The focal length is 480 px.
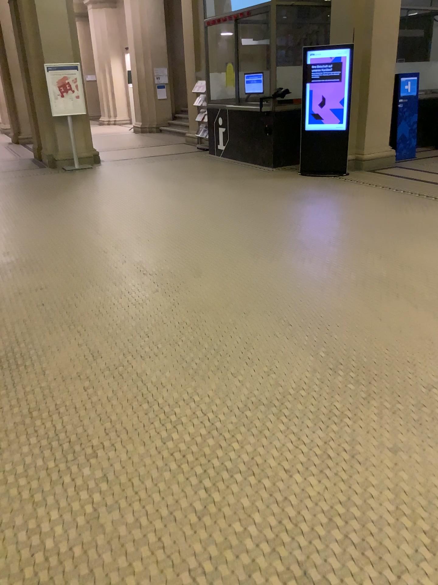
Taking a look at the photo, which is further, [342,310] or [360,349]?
[342,310]

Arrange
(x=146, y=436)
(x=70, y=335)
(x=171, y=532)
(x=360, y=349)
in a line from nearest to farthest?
(x=171, y=532), (x=146, y=436), (x=360, y=349), (x=70, y=335)

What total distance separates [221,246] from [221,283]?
86cm

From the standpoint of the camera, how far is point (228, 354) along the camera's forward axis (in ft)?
9.06

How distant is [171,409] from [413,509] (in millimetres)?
1114

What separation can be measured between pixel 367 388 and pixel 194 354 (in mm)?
967

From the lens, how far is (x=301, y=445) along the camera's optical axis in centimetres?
204

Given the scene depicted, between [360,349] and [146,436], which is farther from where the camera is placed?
[360,349]

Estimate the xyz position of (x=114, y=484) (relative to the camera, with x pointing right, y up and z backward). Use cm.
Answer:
(-41, -77, -189)

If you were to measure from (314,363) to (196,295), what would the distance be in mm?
1188

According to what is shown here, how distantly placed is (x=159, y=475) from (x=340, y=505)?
0.70m

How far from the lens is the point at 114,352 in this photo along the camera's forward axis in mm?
2842

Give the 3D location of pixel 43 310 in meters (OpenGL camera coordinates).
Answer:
(-1.23, -0.17, -3.40)

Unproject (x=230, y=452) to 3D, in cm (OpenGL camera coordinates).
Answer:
(5, -69, -202)

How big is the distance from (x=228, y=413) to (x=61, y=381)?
0.94 metres

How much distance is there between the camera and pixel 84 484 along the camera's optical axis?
1.89m

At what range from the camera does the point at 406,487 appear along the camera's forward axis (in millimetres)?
1815

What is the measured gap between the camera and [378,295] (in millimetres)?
3395

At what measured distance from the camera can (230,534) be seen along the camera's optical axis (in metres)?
1.65

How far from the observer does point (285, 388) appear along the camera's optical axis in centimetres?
242

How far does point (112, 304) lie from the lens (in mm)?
3455

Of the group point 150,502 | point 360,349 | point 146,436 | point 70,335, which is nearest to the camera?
point 150,502

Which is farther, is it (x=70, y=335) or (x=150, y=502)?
(x=70, y=335)
